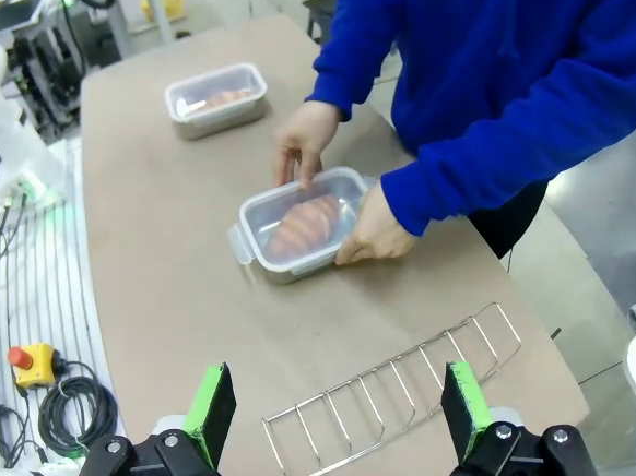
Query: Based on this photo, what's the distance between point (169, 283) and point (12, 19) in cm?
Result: 237.0 cm
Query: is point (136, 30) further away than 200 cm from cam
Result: Yes
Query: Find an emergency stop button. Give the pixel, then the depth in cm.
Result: (27, 365), 54.3 cm
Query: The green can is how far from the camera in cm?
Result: I don't see a green can.
